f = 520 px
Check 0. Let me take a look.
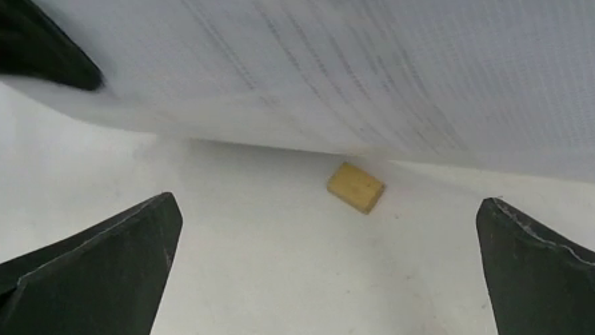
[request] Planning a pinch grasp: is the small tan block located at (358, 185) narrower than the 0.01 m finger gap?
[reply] no
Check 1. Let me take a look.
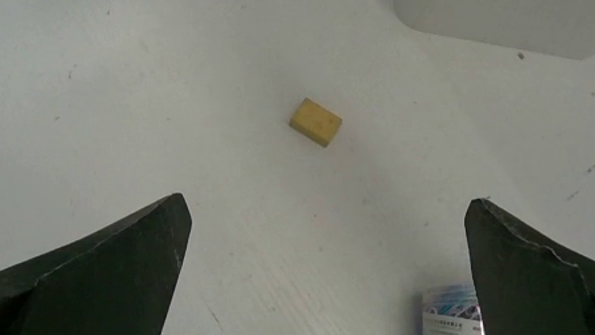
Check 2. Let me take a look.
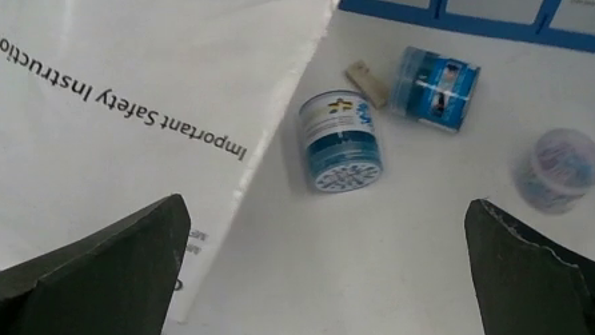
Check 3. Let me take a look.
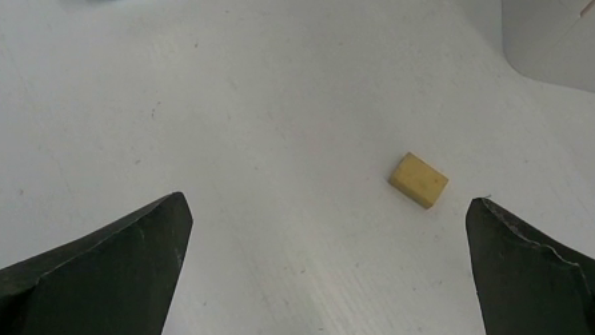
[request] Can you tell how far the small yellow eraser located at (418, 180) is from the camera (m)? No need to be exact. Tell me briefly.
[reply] Approximately 0.33 m.
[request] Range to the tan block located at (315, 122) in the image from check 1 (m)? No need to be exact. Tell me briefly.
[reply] Roughly 0.38 m from the viewpoint.
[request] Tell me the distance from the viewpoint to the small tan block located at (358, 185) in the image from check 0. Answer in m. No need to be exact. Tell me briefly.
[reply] 0.34 m from the camera.
